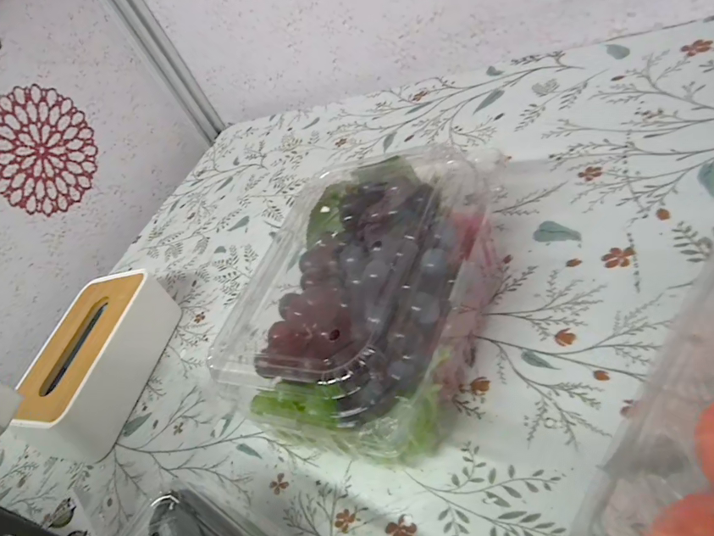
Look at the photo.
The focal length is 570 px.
The purple grape box near x=361, y=318 sits 34.0cm from the camera.
The camera's distance to the surface at x=353, y=421 comes out to 30.8cm.
The purple grape box near x=361, y=318 and the surface at x=411, y=399 are 5.4cm apart.
Looking through the camera, the surface at x=56, y=402 is about 46.8cm away.
Seen from the camera, the surface at x=566, y=253 lies at a depth of 41.1cm.
From the look of it, the surface at x=18, y=531 is 30.1cm from the camera.
As the crow flies, the surface at x=359, y=523 to the surface at x=353, y=421 is 7.0cm.
